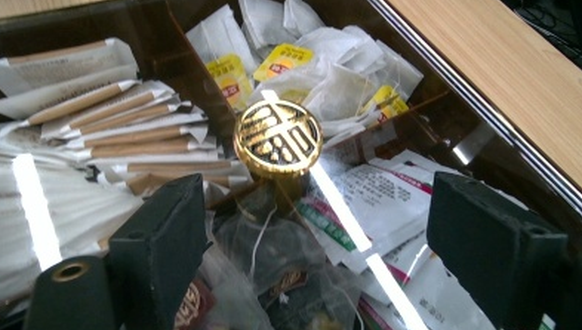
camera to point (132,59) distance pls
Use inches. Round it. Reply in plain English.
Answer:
Measured from the camera, point (132,59) is 7 inches away.
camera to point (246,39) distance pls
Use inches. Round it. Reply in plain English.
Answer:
Measured from the camera, point (246,39) is 8 inches away.
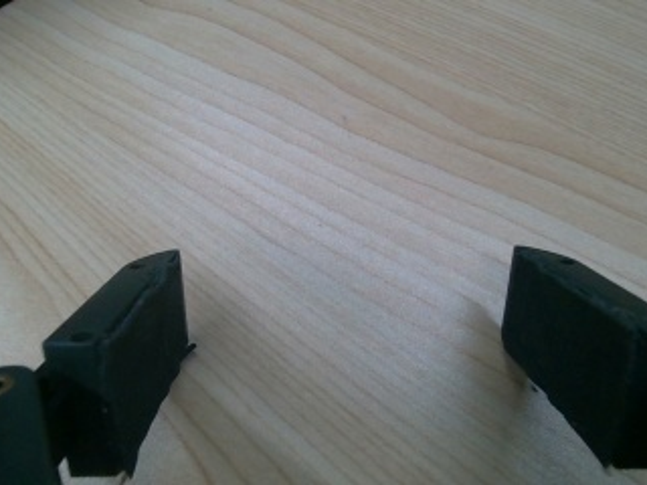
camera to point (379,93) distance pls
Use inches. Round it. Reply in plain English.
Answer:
Measured from the camera, point (379,93) is 6 inches away.
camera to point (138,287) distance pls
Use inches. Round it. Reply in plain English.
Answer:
Measured from the camera, point (138,287) is 3 inches away.
